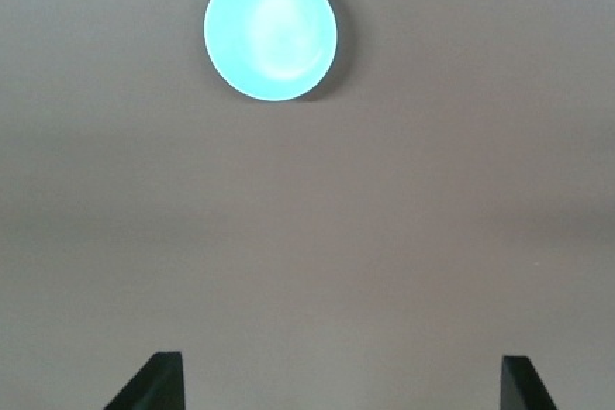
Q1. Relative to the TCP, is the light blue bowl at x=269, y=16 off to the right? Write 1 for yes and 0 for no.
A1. 0

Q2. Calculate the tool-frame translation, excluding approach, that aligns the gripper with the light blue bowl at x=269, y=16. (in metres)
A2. 0.095 m left and 0.164 m up

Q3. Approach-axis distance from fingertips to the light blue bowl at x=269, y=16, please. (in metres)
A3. approximately 0.379 m

